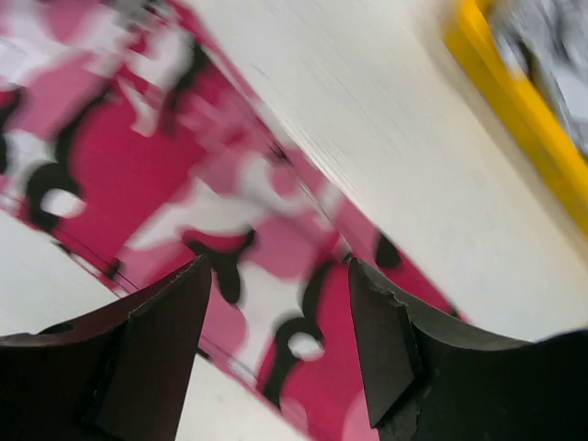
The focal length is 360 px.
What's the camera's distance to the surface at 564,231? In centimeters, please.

35.1 cm.

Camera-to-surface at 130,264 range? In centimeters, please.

30.0 cm.

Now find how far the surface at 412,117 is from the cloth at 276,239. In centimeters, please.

16.3 cm.

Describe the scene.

A pink, white and black patterned fabric item lies diagonally across a pale surface, with two black gripper fingers over it. In the upper right is part of a yellow-edged container with grey, crumpled-looking material inside. The picture is rather blurry.

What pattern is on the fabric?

It has a camouflage-like pattern of irregular blotches in pink, magenta, white and black.

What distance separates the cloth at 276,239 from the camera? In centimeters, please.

30.4 cm.

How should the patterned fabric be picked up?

Pinch a fold or edge of it between the fingers and lift gently, since it is soft and will droop.

